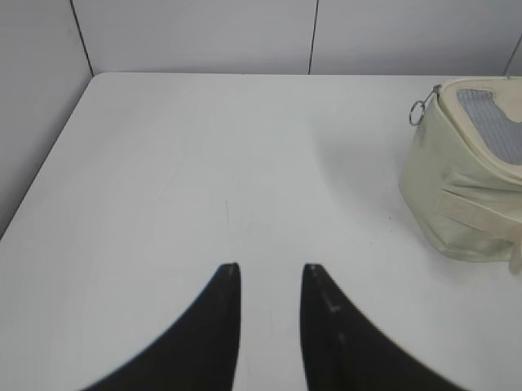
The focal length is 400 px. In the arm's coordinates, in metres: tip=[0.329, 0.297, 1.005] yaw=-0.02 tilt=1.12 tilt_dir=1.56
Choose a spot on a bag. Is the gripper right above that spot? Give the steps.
Bag: pixel (465, 171)
Where the gripper would land: below the image
Offset right in the image ≈ 0.181 m
Offset up in the image ≈ 0.206 m
Image right, in the arm's axes = (cos(yaw), sin(yaw)) = (cos(-0.02), sin(-0.02)) = (1.000, -0.020)
Image up, in the arm's axes = (-sin(yaw), cos(yaw)) = (0.020, 1.000)
Move = offset right × image right + offset up × image up = 0.181 × (1.000, -0.020) + 0.206 × (0.020, 1.000) = (0.185, 0.202) m
Target = tip + move = (0.329, 0.297) + (0.185, 0.202) = (0.514, 0.499) m
Length of the move = √(0.185² + 0.202²) = 0.274 m
Lined up (within 0.02 m)? 0.274 ≥ 0.02, so no
